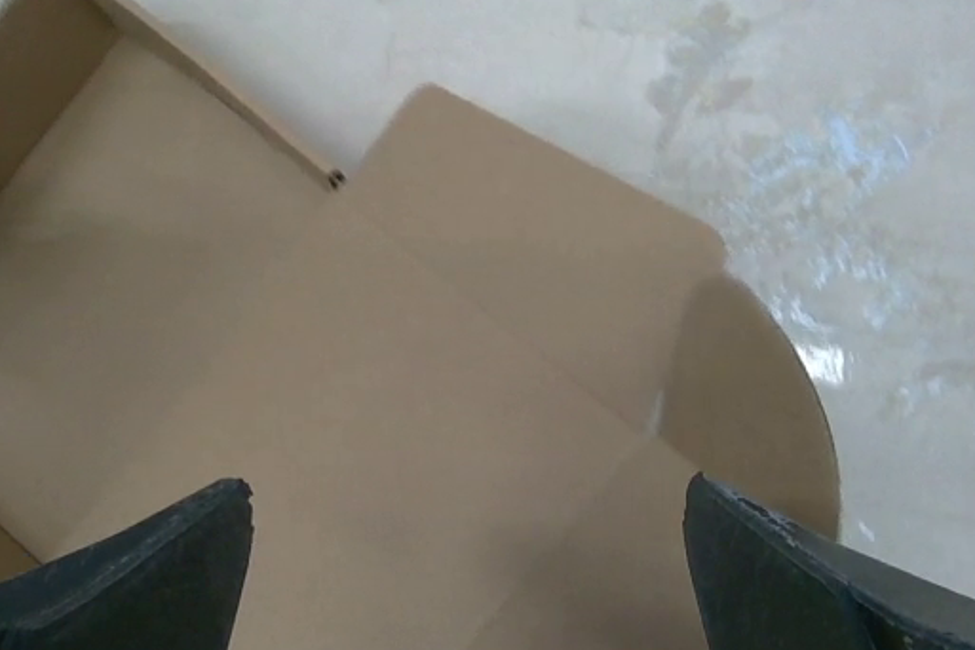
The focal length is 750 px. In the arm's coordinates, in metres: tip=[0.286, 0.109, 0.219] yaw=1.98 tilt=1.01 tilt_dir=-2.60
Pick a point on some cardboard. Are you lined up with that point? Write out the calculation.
Cardboard: pixel (154, 369)
Where the gripper would land if it went straight down: (562, 492)
Gap right in the image ≈ -0.211 m
Gap up in the image ≈ 0.063 m
Image right, in the arm's axes = (cos(yaw), sin(yaw)) = (cos(1.98), sin(1.98)) = (-0.398, 0.917)
Image up, in the arm's axes = (-sin(yaw), cos(yaw)) = (-0.917, -0.398)
Move = gap right * image right + gap up * image up = -0.211 * (-0.398, 0.917) + 0.063 * (-0.917, -0.398) = (0.026, -0.219) m
Goal = tip + move = (0.286, 0.109) + (0.026, -0.219) = (0.312, -0.110) m
Distance to move = sqrt(0.026^2 + (-0.219)^2) = 0.221 m
Lined up (within 0.02 m)? 0.221 >= 0.02, so no
